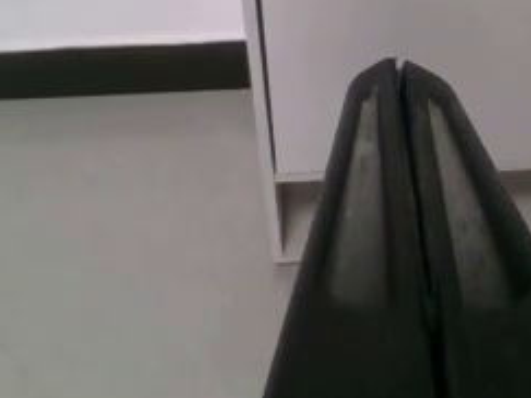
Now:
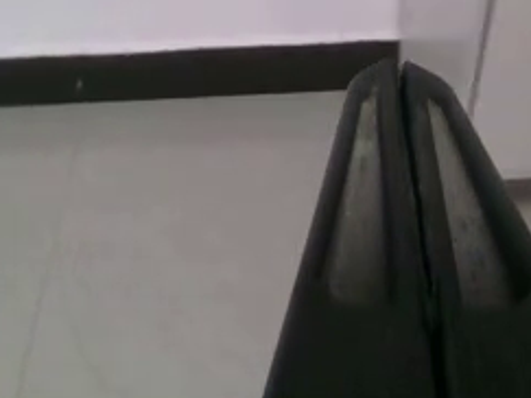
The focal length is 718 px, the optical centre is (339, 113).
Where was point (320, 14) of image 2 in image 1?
[180, 13]
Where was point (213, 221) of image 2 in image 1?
[62, 220]
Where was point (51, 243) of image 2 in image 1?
out of view
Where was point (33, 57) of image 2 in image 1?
out of view
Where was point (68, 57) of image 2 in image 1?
out of view
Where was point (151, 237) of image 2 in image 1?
out of view
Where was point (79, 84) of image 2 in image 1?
out of view
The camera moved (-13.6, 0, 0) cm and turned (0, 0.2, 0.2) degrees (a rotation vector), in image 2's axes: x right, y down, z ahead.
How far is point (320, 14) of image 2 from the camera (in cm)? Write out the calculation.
In image 1: (180, 13)
Lens distortion: small
Without the rotation = (180, 13) rotated by (0, -0.2, -0.2) degrees = (177, 13)
Parallax in x = 177 − 320 = -143 px
Pixels from centre = 177 − 339 = -162 px
Depth = (focal length × move right − pixels from centre × move ahead) ÷ parallax = (718 × (-13.6) − (-162) × 0) ÷ (-143) = (-9764.8 − 0) ÷ (-143) = -9764.8 ÷ (-143) = 68.3 cm
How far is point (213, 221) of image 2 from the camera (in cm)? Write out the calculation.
In image 1: (62, 220)
Lens distortion: small
Without the rotation = (62, 220) rotated by (0, -0.2, -0.2) degrees = (59, 221)
Parallax in x = 59 − 213 = -154 px
Pixels from centre = 59 − 339 = -280 px
Depth = (focal length × move right − pixels from centre × move ahead) ÷ parallax = (718 × (-13.6) − (-280) × 0) ÷ (-154) = (-9764.8 − 0) ÷ (-154) = -9764.8 ÷ (-154) = 63.4 cm
